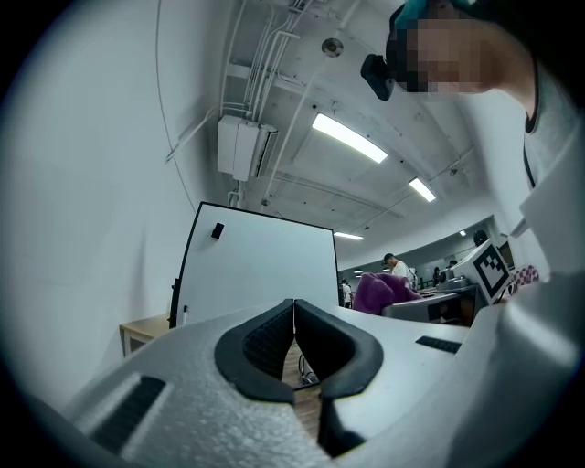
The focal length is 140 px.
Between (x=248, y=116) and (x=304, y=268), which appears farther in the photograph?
(x=248, y=116)

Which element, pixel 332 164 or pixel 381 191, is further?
pixel 381 191

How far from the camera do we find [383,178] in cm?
280.4

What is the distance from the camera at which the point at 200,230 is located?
83.7 centimetres

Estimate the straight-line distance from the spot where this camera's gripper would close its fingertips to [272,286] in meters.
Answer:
0.86

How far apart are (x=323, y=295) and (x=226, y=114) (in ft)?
7.69

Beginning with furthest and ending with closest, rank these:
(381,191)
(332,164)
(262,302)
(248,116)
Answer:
(381,191)
(332,164)
(248,116)
(262,302)

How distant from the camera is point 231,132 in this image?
56.51 inches

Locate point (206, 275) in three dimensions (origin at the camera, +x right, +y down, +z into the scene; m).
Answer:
(-0.537, 0.278, 0.748)

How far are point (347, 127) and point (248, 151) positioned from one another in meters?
1.33

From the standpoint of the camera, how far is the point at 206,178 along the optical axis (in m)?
2.05

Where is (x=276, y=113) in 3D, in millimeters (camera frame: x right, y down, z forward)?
(-252, -1754, 1702)

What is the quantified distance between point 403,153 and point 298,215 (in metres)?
3.40

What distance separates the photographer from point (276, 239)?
1043 millimetres

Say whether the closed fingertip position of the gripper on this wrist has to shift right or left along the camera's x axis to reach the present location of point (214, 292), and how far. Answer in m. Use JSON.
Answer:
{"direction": "left", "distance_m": 0.486}

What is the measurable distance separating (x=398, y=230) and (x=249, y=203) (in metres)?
5.08

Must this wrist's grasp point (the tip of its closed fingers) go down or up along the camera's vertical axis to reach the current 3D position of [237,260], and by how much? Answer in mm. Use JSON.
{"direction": "down", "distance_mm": 142}

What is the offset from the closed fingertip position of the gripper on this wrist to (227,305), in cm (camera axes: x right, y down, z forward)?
(-40.8, 40.2, 62.0)

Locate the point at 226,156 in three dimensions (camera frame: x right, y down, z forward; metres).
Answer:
(-0.973, -1.074, 1.753)

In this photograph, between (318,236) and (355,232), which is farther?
(355,232)

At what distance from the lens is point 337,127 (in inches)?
53.91

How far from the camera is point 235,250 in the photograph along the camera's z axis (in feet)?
2.91

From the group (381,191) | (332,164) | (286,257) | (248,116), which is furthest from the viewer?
(381,191)

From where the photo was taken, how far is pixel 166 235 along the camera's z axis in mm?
1089

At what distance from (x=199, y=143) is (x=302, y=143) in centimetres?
162.9

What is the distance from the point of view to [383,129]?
1.71m

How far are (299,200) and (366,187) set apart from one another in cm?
186.1
